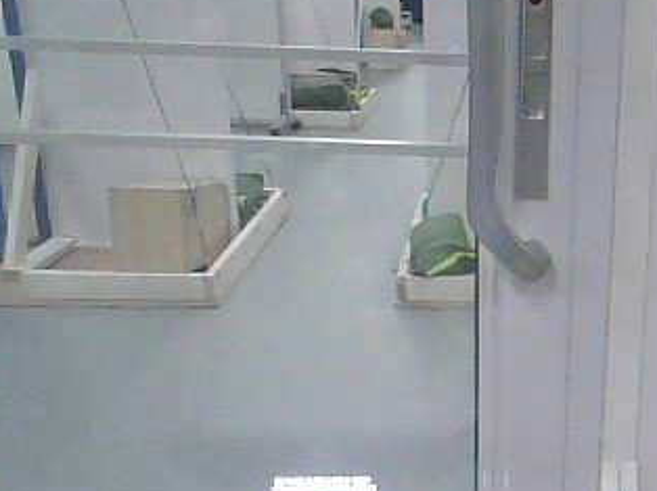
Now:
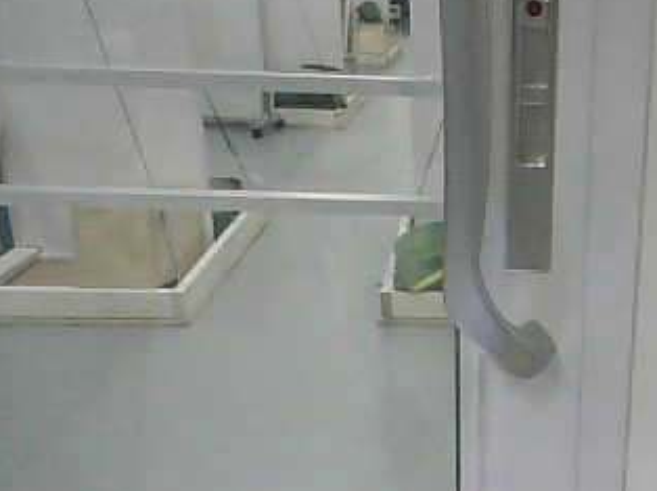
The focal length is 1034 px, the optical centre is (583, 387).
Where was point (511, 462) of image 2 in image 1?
[517, 353]
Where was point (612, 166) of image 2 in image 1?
[594, 118]
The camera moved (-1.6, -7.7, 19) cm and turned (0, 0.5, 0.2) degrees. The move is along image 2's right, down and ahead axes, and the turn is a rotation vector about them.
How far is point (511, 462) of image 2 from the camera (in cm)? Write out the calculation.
Match in image 1: (517, 353)
Lens distortion: small
With the camera's turn undone = (517, 353) rotated by (0, -0.5, -0.2) degrees = (508, 353)
Shift in y = 353 - 462 = -109 px
Pixels from centre = 353 - 387 = -34 px
Depth = (focal length · move down - pixels from centre · move ahead) / shift = (1034 · (-7.7) - (-34) · 19) / (-109) = (-7961.8 - (-646)) / (-109) = -7315.8 / (-109) = 67.1 cm
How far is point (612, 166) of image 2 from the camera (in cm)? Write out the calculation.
Match in image 1: (594, 118)
Lens distortion: small
With the camera's turn undone = (594, 118) rotated by (0, -0.5, -0.2) degrees = (584, 118)
Shift in y = 118 - 166 = -48 px
Pixels from centre = 118 - 387 = -269 px
Depth = (focal length · move down - pixels from centre · move ahead) / shift = (1034 · (-7.7) - (-269) · 19) / (-48) = (-7961.8 - (-5111)) / (-48) = -2850.8 / (-48) = 59.4 cm
